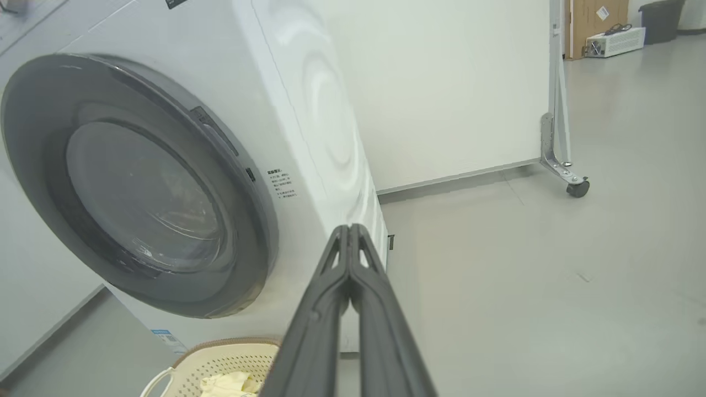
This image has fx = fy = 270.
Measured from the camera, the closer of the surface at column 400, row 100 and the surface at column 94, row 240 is the surface at column 94, row 240.
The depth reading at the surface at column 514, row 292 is 617 mm.
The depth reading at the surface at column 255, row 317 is 567 mm.
